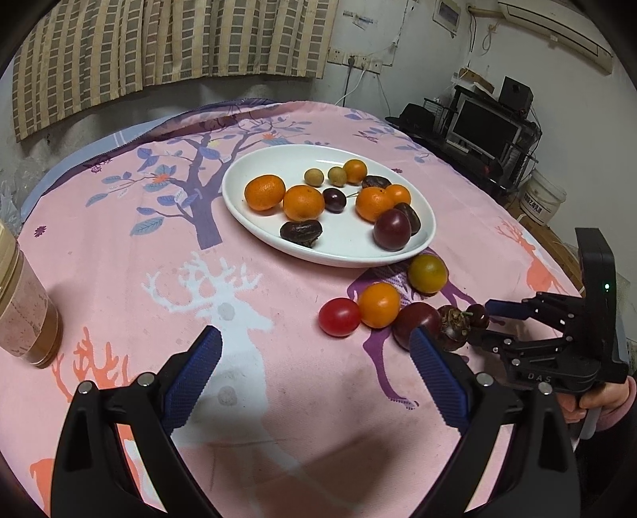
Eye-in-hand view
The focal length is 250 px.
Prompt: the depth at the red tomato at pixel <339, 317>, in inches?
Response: 6.7

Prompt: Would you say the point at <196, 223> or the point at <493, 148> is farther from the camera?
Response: point at <493, 148>

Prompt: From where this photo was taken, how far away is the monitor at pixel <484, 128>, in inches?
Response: 41.7

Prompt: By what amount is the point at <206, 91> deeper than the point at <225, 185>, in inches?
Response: 21.1

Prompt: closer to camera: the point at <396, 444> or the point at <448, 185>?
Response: point at <396, 444>

